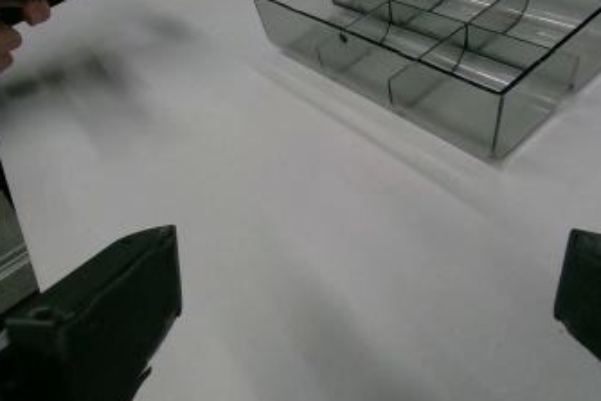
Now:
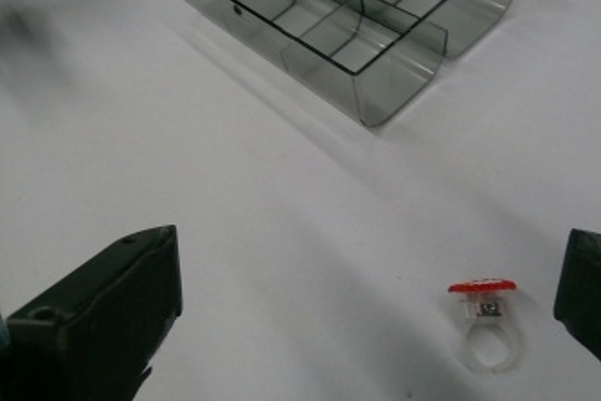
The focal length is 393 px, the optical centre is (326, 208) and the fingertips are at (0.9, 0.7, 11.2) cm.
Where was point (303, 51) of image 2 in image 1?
[425, 71]
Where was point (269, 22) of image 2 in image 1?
[381, 45]
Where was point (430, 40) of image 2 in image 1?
[559, 68]
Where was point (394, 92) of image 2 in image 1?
[525, 120]
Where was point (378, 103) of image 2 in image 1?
[508, 131]
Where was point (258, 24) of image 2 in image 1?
[365, 49]
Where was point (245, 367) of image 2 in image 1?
out of view
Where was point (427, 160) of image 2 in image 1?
[566, 196]
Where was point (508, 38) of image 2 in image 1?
out of view
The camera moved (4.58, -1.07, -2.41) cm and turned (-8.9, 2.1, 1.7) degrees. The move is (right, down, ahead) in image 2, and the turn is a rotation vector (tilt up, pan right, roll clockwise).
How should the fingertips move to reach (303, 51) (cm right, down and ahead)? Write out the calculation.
Match in image 1: (425, 71)
Lens distortion: small
Corrected for the turn = (425, 71) rotated by (8.9, -2.1, -1.7) degrees = (411, -3)
Disparity in x = 411 − 303 = 108 px
Pixels from centre = 411 − 326 = 85 px
Depth = (focal length × move right − pixels from centre × move ahead) ÷ disparity = (393 × 4.58 − 85 × (-2.41)) ÷ 108 = (1799.94 − (-204.85)) ÷ 108 = 2004.79 ÷ 108 = 18.6 cm
Right of the camera = (x − centre x) × depth ÷ focal length = (303 − 326) × 18.6 ÷ 393 = -1.1 cm
Down from the camera = (y − centre y) × depth ÷ focal length = (51 − 208) × 18.6 ÷ 393 = -7.4 cm
Offset = (right, down, depth) − fingertips = (-1.1, -7.4, 18.6) − (0.9, 0.7, 11.2) = (-2.0, -8.1, 7.4) cm
If I closed now, would that point be between the fingertips? no
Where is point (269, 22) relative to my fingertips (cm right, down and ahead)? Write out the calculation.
Match in image 1: (381, 45)
Lens distortion: small
Corrected for the turn = (381, 45) rotated by (8.9, -2.1, -1.7) degrees = (364, -33)
Disparity in x = 364 − 269 = 95 px
Pixels from centre = 364 − 326 = 38 px
Depth = (focal length × move right − pixels from centre × move ahead) ÷ disparity = (393 × 4.58 − 38 × (-2.41)) ÷ 95 = (1799.94 − (-91.58)) ÷ 95 = 1891.52 ÷ 95 = 19.9 cm
Right of the camera = (x − centre x) × depth ÷ focal length = (269 − 326) × 19.9 ÷ 393 = -2.9 cm
Down from the camera = (y − centre y) × depth ÷ focal length = (22 − 208) × 19.9 ÷ 393 = -9.4 cm
Offset = (right, down, depth) − fingertips = (-2.9, -9.4, 19.9) − (0.9, 0.7, 11.2) = (-3.8, -10.1, 8.7) cm
If I closed now, would that point be between the fingertips? no
